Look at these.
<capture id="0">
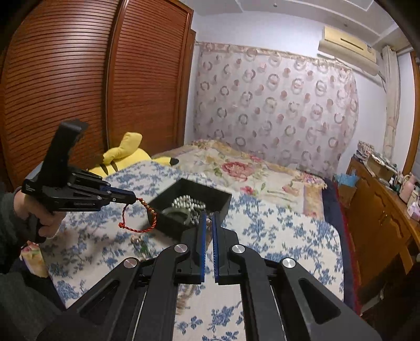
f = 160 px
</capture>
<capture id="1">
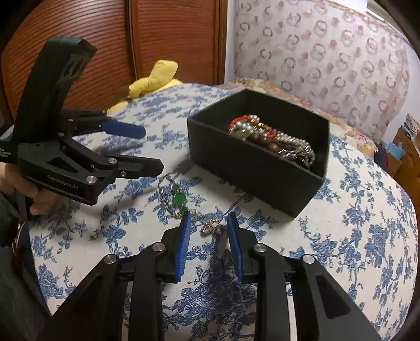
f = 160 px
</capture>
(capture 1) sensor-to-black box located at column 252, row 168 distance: 13.0 centimetres
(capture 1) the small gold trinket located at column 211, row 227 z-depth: 13.2 centimetres
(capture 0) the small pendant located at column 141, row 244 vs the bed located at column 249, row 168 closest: The small pendant
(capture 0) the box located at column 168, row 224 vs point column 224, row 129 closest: The box located at column 168, row 224
